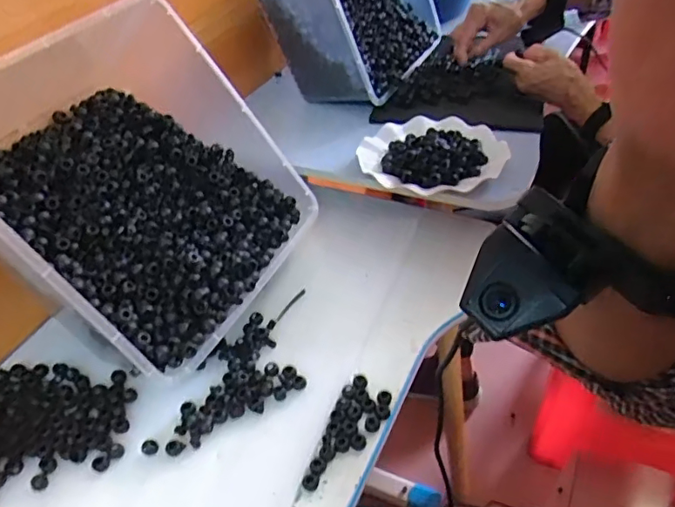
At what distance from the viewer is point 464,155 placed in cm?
68.7

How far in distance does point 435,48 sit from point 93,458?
810 mm

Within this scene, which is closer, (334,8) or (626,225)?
(626,225)

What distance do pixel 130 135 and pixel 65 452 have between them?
35.4cm

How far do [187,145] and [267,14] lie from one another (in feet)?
0.964

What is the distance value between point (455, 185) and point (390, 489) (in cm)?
70.1

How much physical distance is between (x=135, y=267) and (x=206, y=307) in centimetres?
8.5

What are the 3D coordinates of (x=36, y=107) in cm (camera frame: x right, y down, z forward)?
(-33.1, -15.9, 62.5)

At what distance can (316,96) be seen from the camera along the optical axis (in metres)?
0.880

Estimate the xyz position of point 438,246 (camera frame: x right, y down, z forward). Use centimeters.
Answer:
(13.1, -0.9, 70.1)

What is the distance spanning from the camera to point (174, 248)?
1.909 ft

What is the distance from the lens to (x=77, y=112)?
644 millimetres

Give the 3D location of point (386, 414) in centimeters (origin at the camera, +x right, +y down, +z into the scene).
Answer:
(4.8, 15.9, 52.9)

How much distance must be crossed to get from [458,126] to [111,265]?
0.473 metres

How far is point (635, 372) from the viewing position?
257mm

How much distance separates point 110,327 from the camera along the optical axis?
18.65 inches

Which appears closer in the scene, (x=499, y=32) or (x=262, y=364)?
(x=262, y=364)

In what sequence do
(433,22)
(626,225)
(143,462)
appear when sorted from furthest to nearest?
(433,22), (143,462), (626,225)

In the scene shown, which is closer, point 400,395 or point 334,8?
point 400,395

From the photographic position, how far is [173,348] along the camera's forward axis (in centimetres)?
52.2

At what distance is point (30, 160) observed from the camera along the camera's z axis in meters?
0.585

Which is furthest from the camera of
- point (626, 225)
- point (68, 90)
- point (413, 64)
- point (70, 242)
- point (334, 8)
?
point (413, 64)

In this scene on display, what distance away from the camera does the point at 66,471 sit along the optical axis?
1.670ft
